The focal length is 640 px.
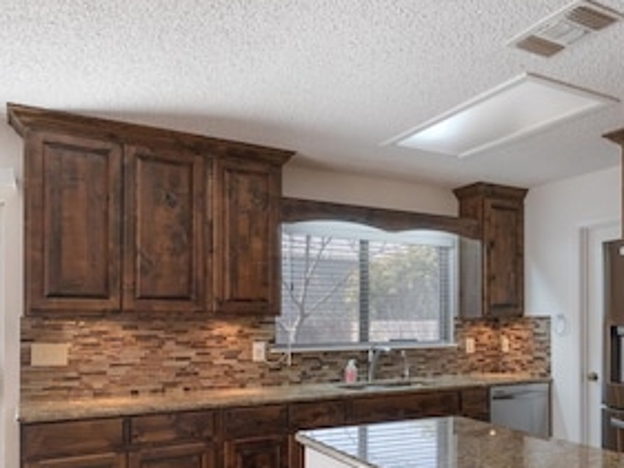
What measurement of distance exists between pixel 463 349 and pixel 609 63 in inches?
116

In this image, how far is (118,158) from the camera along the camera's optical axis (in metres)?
3.92

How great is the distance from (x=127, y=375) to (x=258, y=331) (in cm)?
86

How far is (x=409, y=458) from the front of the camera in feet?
6.36

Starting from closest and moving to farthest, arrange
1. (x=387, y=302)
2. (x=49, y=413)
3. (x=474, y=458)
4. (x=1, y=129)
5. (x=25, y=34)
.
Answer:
(x=474, y=458), (x=25, y=34), (x=49, y=413), (x=1, y=129), (x=387, y=302)

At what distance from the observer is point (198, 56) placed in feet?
9.66

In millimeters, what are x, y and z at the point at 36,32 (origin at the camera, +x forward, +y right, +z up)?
(2849, -1010, 743)

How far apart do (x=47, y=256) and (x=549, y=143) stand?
289 centimetres

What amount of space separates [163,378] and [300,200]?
1.47 metres

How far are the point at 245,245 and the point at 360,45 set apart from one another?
69.3 inches

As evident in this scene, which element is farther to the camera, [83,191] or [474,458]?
[83,191]

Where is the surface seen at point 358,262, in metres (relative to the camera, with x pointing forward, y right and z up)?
(4.88, 0.37, -0.23)

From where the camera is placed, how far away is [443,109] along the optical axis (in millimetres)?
3379

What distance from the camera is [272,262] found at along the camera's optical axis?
13.8ft

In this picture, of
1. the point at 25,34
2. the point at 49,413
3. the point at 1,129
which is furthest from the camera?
the point at 1,129

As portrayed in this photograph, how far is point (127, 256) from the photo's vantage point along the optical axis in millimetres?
3863

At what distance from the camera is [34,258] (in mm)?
3692

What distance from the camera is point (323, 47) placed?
2.77 metres

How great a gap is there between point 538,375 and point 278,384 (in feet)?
6.74

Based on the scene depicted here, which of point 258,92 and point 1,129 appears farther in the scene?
point 1,129

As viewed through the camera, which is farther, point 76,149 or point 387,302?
point 387,302

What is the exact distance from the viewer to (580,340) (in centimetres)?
441

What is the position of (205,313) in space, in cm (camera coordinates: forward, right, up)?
(402, -61, -50)
